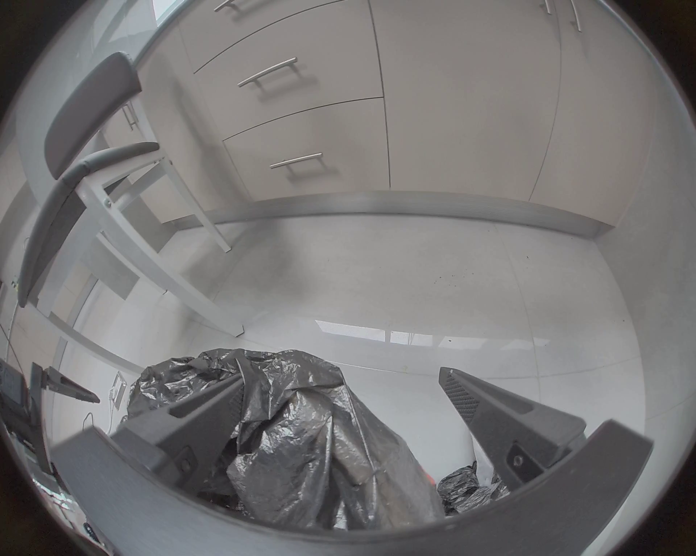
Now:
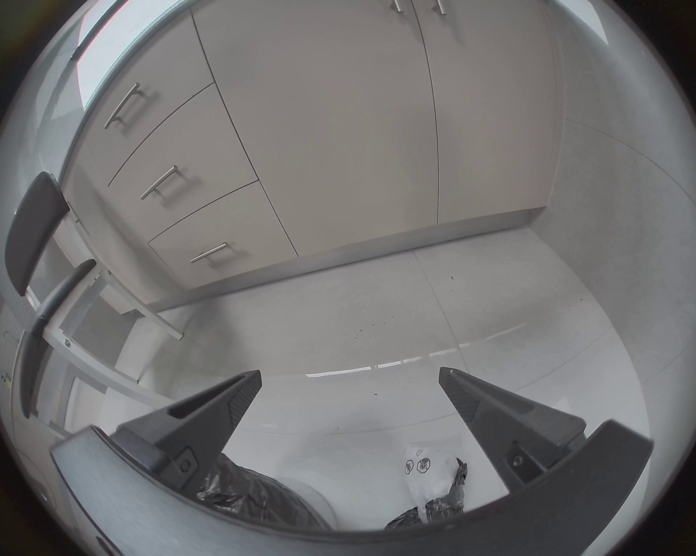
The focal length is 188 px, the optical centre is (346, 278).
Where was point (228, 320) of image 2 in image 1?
[288, 241]
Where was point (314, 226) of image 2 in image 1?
[421, 161]
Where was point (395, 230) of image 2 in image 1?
[493, 192]
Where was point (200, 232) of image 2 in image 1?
[292, 137]
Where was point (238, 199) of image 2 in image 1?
[353, 110]
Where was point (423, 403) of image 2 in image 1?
[492, 362]
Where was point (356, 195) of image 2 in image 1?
[473, 144]
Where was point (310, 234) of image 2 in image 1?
[414, 168]
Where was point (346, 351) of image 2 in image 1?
[423, 294]
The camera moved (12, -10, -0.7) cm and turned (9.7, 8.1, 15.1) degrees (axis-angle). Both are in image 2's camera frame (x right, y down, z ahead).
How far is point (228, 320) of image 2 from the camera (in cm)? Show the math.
In image 1: (288, 241)
Lens distortion: too large to triangulate
Depth by eye ≈ 56.0 cm
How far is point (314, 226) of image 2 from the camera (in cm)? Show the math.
In image 1: (421, 161)
Lens distortion: too large to triangulate
Depth by eye ≈ 41.9 cm
